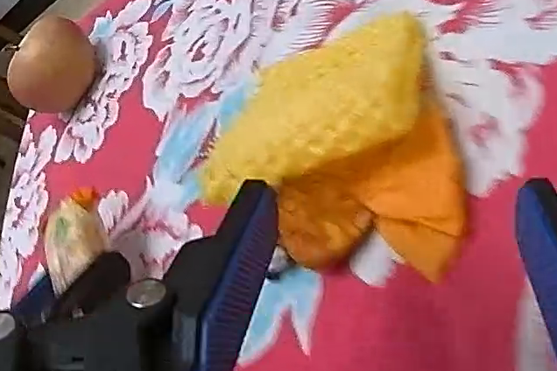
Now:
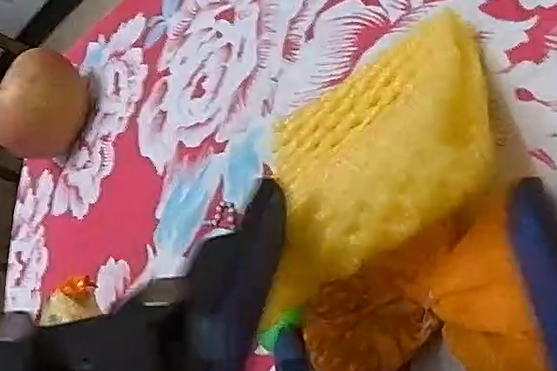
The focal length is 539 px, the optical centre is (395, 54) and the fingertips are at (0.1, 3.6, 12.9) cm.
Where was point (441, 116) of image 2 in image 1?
[390, 78]
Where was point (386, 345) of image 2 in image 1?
[334, 231]
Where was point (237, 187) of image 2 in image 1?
[228, 126]
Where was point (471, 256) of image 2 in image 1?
[399, 168]
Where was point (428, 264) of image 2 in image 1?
[368, 172]
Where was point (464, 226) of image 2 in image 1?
[395, 146]
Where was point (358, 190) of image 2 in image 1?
[321, 125]
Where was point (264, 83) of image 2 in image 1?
[254, 48]
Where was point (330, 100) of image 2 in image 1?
[305, 61]
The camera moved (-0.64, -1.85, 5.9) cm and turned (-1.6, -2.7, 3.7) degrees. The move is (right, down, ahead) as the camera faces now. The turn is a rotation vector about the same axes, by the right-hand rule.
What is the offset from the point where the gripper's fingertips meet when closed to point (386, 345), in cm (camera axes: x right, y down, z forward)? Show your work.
In image 1: (334, 231)
Lens distortion: too large to triangulate
Depth ~ 12.0 cm
Right of the camera ~ -0.2 cm
Down from the camera ~ 7.2 cm
Offset = (right, down, depth) - fingertips = (-0.2, 7.2, 12.0) - (0.1, 3.6, 12.9) = (-0.3, 3.6, -0.9) cm
If I closed now, would that point be between the fingertips? no
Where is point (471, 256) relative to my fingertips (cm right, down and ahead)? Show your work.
In image 1: (399, 168)
Lens distortion: too large to triangulate
Depth ~ 12.1 cm
Right of the camera ~ 1.8 cm
Down from the camera ~ 4.8 cm
Offset = (right, down, depth) - fingertips = (1.8, 4.8, 12.1) - (0.1, 3.6, 12.9) = (1.7, 1.2, -0.8) cm
If I closed now, would that point be between the fingertips? yes
